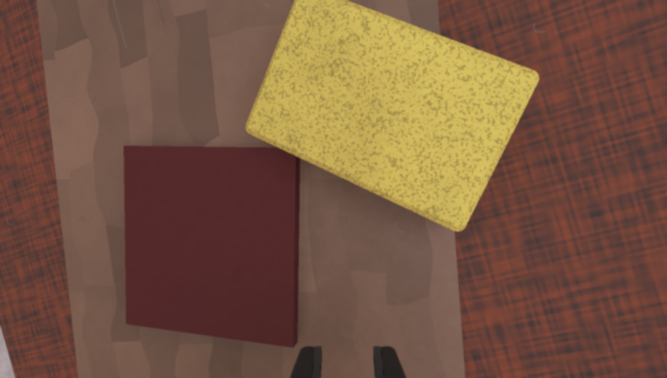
What's the left-right and up-down distance between where the gripper is pointing and the sponge at pixel [390, 106], in millimetres?
Answer: 14 millimetres to the right, then 63 millimetres up.
What's the left-right and up-down distance between where the gripper is pointing and the spot at pixel [270, 201], in millimetres?
Answer: 35 millimetres to the left, then 11 millimetres up.
What's the left-right and up-down distance between where the gripper is pointing and the spot at pixel [263, 207], in millimetres?
Answer: 38 millimetres to the left, then 8 millimetres up.
do i go right to grab the tile at pixel [213, 241]?
Answer: No.
Side offset from my fingertips to the spot at pixel [94, 267], in millimetres?
Answer: 137 millimetres to the left.
How much more must the gripper move forward for its fingers to be level with the spot at pixel [94, 267], in millimetres?
Answer: 90 millimetres.
How far past the fingertips, in the pointing direction, is the tile at pixel [213, 241], in millimetres?
Answer: 75 millimetres.
